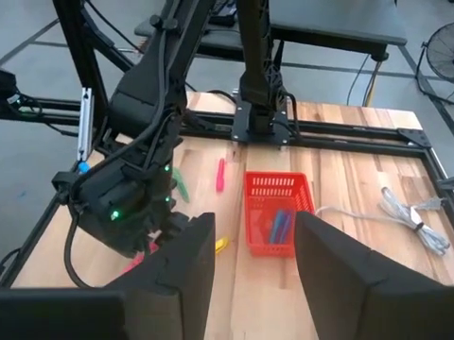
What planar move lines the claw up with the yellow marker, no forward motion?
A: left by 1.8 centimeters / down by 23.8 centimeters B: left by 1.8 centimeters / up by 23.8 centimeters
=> A
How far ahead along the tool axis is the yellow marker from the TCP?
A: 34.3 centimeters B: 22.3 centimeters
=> A
